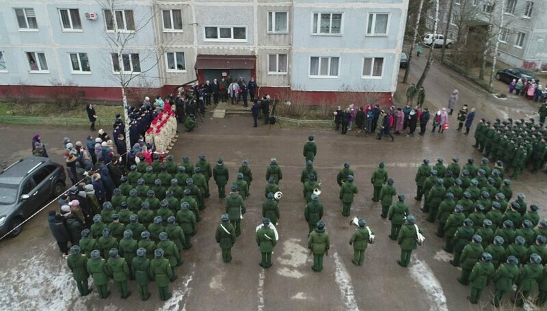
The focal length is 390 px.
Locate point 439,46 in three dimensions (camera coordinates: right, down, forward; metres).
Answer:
(16.92, -11.10, 39.69)

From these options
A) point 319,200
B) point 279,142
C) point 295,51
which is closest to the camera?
point 319,200

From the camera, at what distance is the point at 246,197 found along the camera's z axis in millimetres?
14422

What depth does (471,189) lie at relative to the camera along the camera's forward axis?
1242 centimetres

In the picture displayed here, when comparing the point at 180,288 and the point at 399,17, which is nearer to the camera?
the point at 180,288

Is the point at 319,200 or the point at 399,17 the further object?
the point at 399,17

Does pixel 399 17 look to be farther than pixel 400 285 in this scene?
Yes

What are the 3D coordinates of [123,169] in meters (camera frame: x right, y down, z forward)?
(-5.84, 0.53, 15.12)

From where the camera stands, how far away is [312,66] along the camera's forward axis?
77.2 feet

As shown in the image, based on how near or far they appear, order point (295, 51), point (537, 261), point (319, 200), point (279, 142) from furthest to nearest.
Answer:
point (295, 51) > point (279, 142) > point (319, 200) > point (537, 261)

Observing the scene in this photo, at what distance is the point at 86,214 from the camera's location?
40.5 feet

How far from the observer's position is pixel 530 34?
102 ft

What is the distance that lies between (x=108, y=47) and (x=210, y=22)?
629cm

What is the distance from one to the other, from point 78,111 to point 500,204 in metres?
22.2

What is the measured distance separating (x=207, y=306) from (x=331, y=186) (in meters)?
7.41

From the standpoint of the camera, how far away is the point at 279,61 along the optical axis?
24328 millimetres

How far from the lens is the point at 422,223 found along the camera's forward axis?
13.2m

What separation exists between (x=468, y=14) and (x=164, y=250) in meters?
33.1

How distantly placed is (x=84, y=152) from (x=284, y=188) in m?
7.61

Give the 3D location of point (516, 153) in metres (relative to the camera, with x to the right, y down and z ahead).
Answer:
(10.01, -0.08, 16.02)

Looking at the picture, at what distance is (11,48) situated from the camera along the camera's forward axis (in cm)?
2356

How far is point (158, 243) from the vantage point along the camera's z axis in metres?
10.2

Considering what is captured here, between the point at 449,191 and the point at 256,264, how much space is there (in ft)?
22.0
